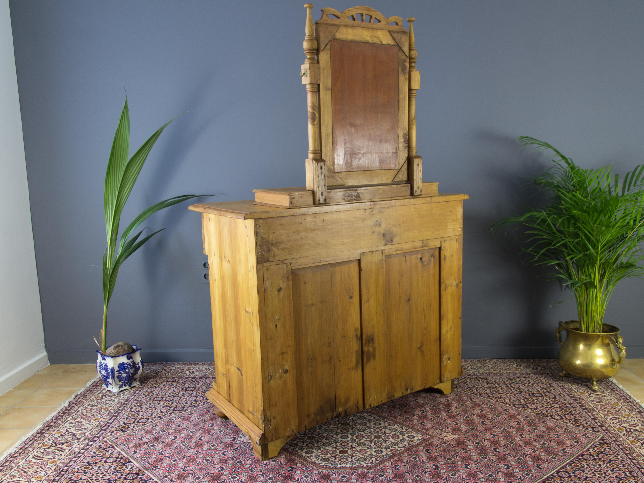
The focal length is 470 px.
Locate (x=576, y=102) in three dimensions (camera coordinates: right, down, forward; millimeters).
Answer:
(1602, -870, 2938)

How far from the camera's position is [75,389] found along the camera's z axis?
9.45 ft

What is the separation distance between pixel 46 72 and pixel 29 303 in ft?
4.85

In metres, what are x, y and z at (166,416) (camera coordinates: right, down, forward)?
(-0.81, 0.92, 2.51)

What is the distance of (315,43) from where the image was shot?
6.59ft

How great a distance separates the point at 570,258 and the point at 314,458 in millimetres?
1782

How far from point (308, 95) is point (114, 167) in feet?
4.40

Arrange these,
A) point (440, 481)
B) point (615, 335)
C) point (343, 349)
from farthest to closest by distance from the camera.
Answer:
point (615, 335), point (343, 349), point (440, 481)

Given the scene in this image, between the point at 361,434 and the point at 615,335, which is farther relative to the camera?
the point at 615,335

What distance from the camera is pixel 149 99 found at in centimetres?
303

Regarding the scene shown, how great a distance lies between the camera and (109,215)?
2.77 metres

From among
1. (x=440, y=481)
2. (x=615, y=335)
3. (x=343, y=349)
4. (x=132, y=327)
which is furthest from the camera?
(x=132, y=327)

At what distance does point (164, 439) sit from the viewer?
2284 mm

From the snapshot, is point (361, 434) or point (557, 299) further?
point (557, 299)

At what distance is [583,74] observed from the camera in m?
2.91

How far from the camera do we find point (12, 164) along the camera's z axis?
302cm

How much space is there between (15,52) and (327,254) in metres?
2.49

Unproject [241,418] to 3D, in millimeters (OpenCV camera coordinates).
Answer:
(-372, 817, 2201)

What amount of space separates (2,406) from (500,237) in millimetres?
3118

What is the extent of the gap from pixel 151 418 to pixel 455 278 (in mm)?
1760

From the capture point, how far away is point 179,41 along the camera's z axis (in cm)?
297

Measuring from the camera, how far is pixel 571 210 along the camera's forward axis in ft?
8.27
